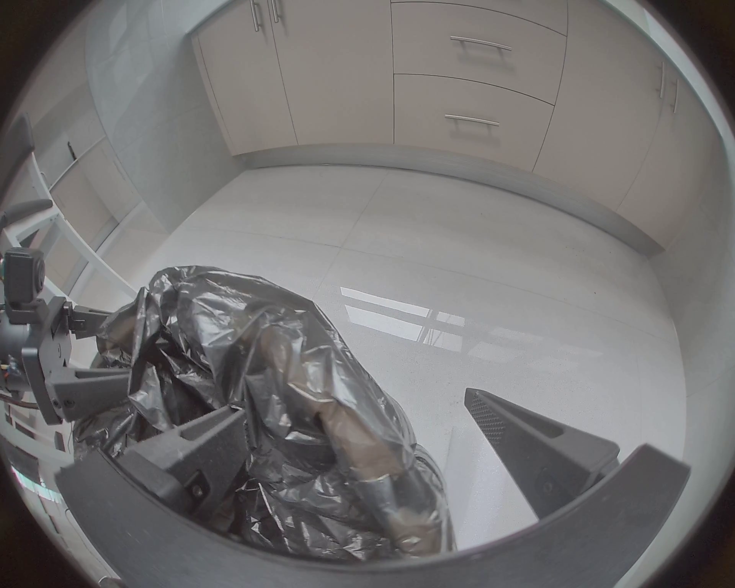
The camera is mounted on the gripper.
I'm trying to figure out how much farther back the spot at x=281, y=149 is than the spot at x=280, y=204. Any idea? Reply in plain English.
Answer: The distance from the camera to the spot at x=281, y=149 exceeds that to the spot at x=280, y=204 by 10.1 centimetres.
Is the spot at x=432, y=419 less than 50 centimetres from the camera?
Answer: Yes.
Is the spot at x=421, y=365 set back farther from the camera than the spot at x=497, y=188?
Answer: No.
